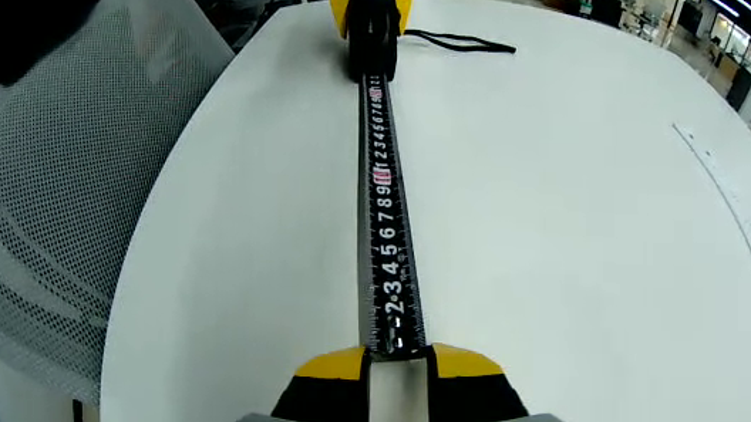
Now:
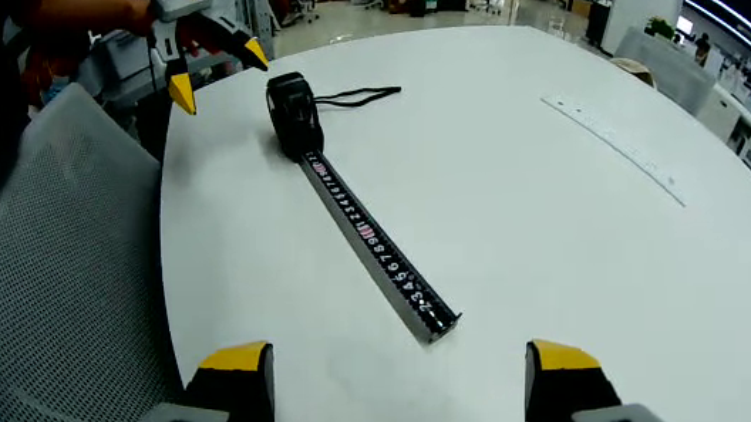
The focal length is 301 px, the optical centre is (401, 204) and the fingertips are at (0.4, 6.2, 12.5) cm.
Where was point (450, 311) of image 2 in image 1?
[421, 332]
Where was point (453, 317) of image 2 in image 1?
[421, 343]
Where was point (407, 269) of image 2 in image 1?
[402, 244]
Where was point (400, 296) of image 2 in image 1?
[370, 277]
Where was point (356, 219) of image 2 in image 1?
[380, 158]
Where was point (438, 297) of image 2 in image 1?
[419, 303]
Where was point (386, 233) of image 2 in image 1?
[403, 187]
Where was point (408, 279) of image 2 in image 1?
[396, 258]
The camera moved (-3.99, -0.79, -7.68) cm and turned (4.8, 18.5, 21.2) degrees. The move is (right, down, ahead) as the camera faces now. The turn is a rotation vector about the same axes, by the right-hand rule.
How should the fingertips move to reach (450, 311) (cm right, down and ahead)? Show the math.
Match in image 1: (421, 332)
Lens distortion: small
Corrected for the turn = (421, 332) rotated by (-4.8, -18.5, -21.2) degrees = (376, 365)
Parallax in x = 376 − 450 = -74 px
Pixels from centre = 376 − 401 = -25 px
Depth = (focal length × move right − pixels from centre × move ahead) / parallax = (301 × (-3.99) − (-25) × (-7.68)) / (-74) = (-1200.99 − 192) / (-74) = -1392.99 / (-74) = 18.8 cm
Right of the camera ≈ 3.2 cm
Down from the camera ≈ 7.0 cm
From the fingertips = (right, down, depth) − fingertips = (3.2, 7.0, 18.8) − (0.4, 6.2, 12.5) = (2.8, 0.8, 6.3) cm
Between the fingers? no
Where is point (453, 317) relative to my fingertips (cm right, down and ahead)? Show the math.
Match in image 1: (421, 343)
Lens distortion: small
Corrected for the turn = (421, 343) rotated by (-4.8, -18.5, -21.2) degrees = (380, 376)
Parallax in x = 380 − 453 = -73 px
Pixels from centre = 380 − 401 = -21 px
Depth = (focal length × move right − pixels from centre × move ahead) / parallax = (301 × (-3.99) − (-21) × (-7.68)) / (-73) = (-1200.99 − 161.28) / (-73) = -1362.27 / (-73) = 18.7 cm
Right of the camera ≈ 3.4 cm
Down from the camera ≈ 7.4 cm
From the fingertips = (right, down, depth) − fingertips = (3.4, 7.4, 18.7) − (0.4, 6.2, 12.5) = (3.0, 1.2, 6.2) cm
Between the fingers? no
